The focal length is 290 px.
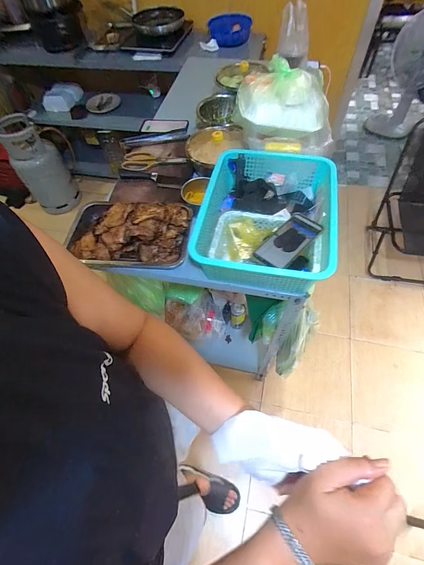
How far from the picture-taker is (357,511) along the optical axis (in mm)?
257

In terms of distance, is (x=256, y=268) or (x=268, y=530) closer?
(x=268, y=530)

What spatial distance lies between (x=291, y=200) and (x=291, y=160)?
107 millimetres

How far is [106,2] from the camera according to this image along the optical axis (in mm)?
1581

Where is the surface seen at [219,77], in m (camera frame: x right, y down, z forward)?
(0.027, -0.732, 1.028)

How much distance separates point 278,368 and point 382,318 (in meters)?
0.874

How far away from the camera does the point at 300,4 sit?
3.474ft

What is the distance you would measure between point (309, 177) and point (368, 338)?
1029 millimetres

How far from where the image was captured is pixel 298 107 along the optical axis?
0.774 m

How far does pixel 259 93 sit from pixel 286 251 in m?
0.464

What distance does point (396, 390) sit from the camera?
1.325m

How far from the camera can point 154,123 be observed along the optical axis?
105.5 cm

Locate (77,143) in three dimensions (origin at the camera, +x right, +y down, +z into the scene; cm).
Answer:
(-95.1, -98.6, 204.1)

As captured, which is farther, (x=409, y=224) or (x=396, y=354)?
(x=409, y=224)

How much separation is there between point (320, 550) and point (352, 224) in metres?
1.943

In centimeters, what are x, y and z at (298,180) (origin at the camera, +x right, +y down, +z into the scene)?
(23.6, -27.8, 78.3)

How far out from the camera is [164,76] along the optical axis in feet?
5.181

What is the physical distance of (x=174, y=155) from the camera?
3.067 ft

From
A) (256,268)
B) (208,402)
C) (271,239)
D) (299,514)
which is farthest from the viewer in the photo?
(271,239)

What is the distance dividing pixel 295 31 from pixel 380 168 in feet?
4.801

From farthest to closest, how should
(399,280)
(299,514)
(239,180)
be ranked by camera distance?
1. (399,280)
2. (239,180)
3. (299,514)

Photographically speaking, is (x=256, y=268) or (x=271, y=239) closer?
(x=256, y=268)

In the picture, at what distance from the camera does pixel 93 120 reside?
1.933 meters
